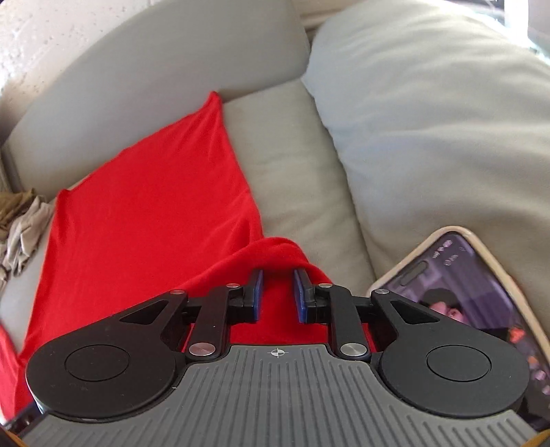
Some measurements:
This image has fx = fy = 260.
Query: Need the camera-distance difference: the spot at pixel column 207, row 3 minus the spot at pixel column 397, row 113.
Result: about 129 mm
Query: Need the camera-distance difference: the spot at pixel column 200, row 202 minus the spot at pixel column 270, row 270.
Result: about 107 mm
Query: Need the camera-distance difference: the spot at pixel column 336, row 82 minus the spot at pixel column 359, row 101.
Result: about 45 mm
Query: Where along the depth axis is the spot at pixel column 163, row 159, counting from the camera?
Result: about 319 mm
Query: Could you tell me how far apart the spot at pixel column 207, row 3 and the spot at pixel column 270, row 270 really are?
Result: about 446 mm
